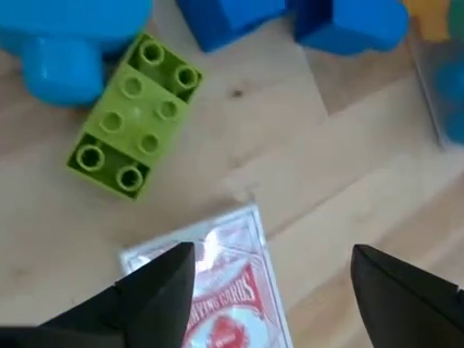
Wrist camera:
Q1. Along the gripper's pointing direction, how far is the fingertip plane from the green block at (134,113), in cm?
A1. Around 5 cm.

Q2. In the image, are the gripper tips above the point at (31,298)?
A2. Yes.

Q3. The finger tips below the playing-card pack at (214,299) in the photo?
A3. No.

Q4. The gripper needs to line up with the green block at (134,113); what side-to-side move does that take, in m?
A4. 0.05 m to the left.

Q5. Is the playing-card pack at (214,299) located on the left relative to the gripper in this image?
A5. Yes.

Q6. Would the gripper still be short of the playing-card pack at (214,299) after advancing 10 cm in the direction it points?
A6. No.

